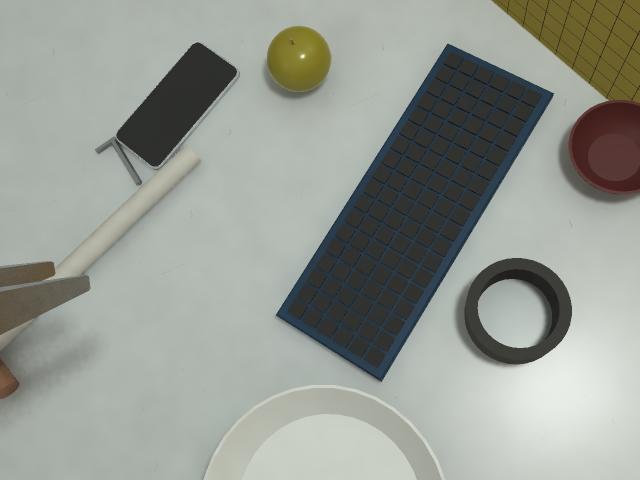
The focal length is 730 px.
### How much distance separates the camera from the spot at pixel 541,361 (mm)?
725 millimeters

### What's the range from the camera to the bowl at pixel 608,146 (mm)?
765 millimeters

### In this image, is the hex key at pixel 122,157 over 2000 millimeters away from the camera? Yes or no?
no

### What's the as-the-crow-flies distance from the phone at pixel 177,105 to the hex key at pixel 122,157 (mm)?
88 millimeters

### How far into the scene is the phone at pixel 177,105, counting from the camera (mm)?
854 millimeters

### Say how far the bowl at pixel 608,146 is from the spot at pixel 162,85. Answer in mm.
508 millimeters

